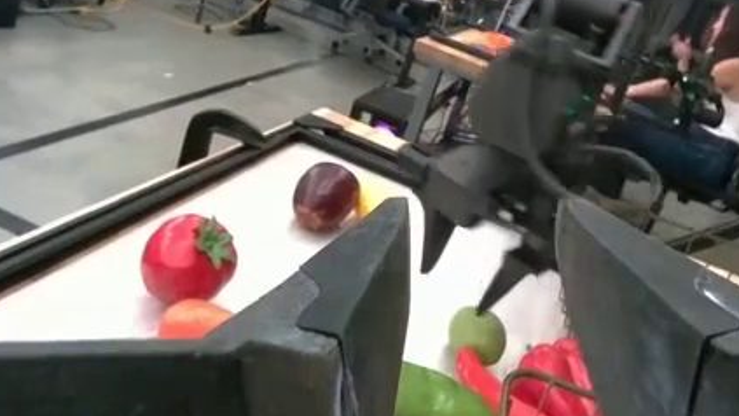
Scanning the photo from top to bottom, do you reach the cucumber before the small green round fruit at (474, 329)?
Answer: No
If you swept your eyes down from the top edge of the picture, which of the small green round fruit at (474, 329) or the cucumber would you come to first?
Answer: The small green round fruit
